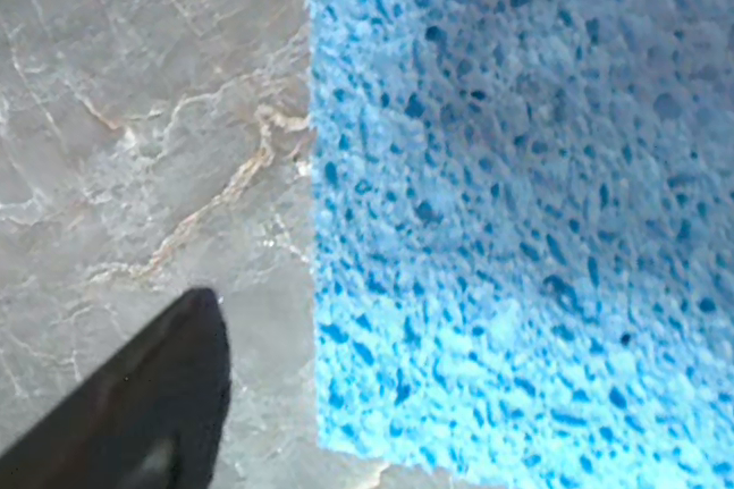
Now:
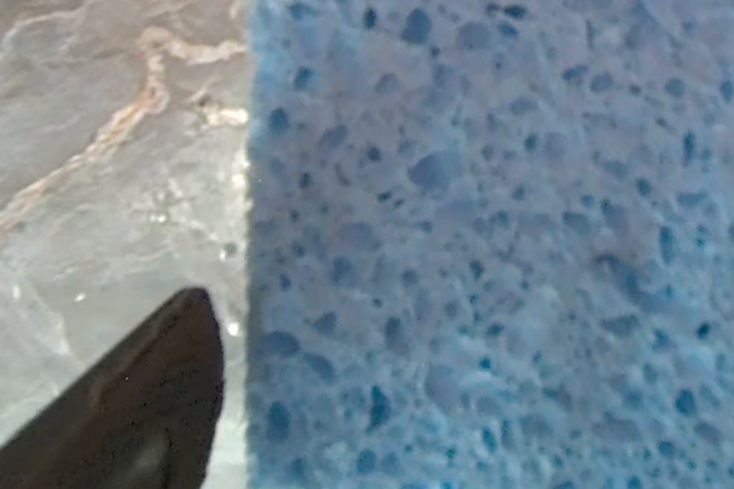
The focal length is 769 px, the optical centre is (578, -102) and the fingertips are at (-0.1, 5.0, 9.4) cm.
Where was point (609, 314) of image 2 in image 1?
[556, 323]
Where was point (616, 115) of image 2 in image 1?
[551, 171]
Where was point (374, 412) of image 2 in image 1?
[399, 390]
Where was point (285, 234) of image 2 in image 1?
[336, 253]
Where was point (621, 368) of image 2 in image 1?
[568, 366]
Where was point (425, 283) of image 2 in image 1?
[429, 293]
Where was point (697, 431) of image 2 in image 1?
[627, 421]
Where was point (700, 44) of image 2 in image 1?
[605, 119]
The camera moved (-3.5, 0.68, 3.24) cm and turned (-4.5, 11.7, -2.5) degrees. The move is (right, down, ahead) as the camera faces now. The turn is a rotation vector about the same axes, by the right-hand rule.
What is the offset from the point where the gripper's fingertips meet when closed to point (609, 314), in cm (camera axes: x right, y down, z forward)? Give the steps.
Same point in image 1: (556, 323)
Lens distortion: small
Corrected for the turn = (556, 323) rotated by (4.5, -11.7, 2.5) degrees = (382, 253)
Parallax in x = 382 - 609 = -227 px
Pixels from centre = 382 - 578 = -196 px
Depth = (focal length * move right - pixels from centre * move ahead) / parallax = (769 * (-3.5) - (-196) * 3.24) / (-227) = (-2691.5 - (-635.04)) / (-227) = -2056.46 / (-227) = 9.1 cm
Right of the camera ≈ 0.4 cm
Down from the camera ≈ 4.6 cm
Offset = (right, down, depth) - fingertips = (0.4, 4.6, 9.1) - (-0.1, 5.0, 9.4) = (0.5, -0.4, -0.3) cm
Between the fingers? yes
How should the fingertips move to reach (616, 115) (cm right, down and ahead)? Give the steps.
Same point in image 1: (551, 171)
Lens distortion: small
Corrected for the turn = (551, 171) rotated by (4.5, -11.7, 2.5) degrees = (382, 107)
Parallax in x = 382 - 616 = -234 px
Pixels from centre = 382 - 578 = -196 px
Depth = (focal length * move right - pixels from centre * move ahead) / parallax = (769 * (-3.5) - (-196) * 3.24) / (-234) = (-2691.5 - (-635.04)) / (-234) = -2056.46 / (-234) = 8.8 cm
Right of the camera ≈ 0.4 cm
Down from the camera ≈ 2.3 cm
Offset = (right, down, depth) - fingertips = (0.4, 2.3, 8.8) - (-0.1, 5.0, 9.4) = (0.5, -2.7, -0.6) cm
Between the fingers? no
